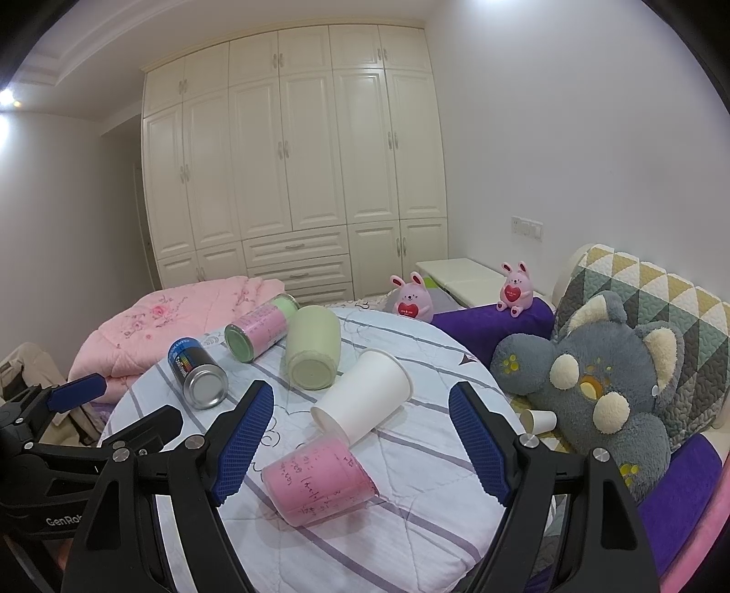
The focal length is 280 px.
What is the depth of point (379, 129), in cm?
174.3
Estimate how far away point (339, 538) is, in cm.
16.2
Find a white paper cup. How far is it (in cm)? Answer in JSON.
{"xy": [376, 386], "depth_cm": 25.9}
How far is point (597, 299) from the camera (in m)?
0.549
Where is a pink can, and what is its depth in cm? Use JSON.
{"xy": [320, 478], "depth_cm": 16.7}
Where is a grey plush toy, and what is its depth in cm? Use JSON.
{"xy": [584, 387], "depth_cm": 48.6}
